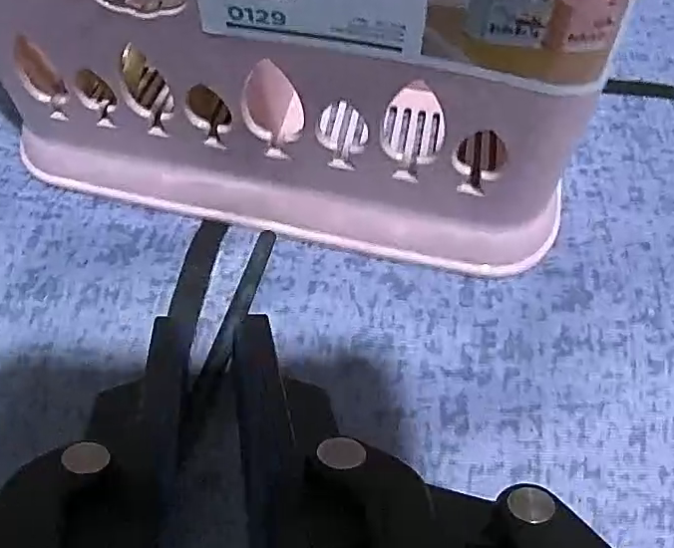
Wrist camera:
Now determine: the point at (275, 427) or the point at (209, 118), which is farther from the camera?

My answer is the point at (209, 118).

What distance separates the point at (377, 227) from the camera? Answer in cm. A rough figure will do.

About 14cm.

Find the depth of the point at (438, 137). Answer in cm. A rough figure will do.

It's 12cm away.

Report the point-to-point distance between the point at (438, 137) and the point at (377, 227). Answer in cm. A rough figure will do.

~3cm

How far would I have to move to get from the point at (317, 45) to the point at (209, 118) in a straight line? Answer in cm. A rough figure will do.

Roughly 4cm.

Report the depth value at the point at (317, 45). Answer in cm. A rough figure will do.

Roughly 10cm.

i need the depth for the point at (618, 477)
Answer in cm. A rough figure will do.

11cm, roughly.

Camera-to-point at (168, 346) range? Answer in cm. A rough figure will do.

It's 11cm away.

